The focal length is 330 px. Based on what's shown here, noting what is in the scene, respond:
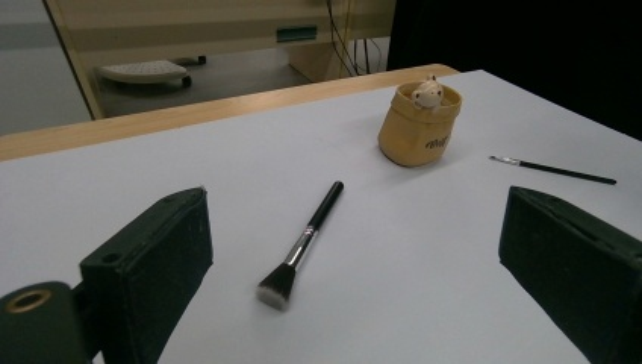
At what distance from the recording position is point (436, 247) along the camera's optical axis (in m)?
0.298

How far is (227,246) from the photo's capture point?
27.9 cm

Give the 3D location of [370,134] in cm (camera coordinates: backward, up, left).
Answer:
(-44.2, 6.4, -6.5)

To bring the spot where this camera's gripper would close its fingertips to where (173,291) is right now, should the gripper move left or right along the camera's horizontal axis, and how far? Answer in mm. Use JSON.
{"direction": "left", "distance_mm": 43}

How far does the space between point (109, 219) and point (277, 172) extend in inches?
6.43

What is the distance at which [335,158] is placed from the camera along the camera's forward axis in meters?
0.392

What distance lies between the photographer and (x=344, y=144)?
1.367 feet

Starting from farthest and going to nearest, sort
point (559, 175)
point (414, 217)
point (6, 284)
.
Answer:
point (559, 175), point (414, 217), point (6, 284)

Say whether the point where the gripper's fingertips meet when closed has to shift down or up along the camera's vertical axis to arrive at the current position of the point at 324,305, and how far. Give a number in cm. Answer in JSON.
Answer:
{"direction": "down", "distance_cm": 8.4}

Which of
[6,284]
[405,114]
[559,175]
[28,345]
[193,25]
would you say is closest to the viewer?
[28,345]

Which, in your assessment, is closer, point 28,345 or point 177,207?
point 28,345

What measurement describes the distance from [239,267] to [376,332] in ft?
0.378

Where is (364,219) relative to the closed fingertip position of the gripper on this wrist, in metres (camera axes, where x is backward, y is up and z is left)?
(-0.205, -0.028, -0.031)

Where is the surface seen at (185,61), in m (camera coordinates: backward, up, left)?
(-2.133, 0.787, 0.888)

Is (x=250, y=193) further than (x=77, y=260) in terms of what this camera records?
Yes

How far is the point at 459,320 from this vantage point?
244mm

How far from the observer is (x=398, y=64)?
5.197 feet

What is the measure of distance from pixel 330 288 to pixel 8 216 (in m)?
0.284

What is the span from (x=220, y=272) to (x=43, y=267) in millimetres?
132

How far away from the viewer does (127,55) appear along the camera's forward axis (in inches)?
49.86

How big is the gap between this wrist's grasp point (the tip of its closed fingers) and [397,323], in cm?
16.3

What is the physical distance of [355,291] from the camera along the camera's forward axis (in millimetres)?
255

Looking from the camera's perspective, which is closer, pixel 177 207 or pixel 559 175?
pixel 177 207

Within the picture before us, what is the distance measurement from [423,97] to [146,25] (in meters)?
1.298

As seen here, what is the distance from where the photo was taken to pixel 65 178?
0.324m

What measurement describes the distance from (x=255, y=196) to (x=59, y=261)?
0.163 metres

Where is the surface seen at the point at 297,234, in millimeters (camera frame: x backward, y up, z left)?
(-297, -47, 22)
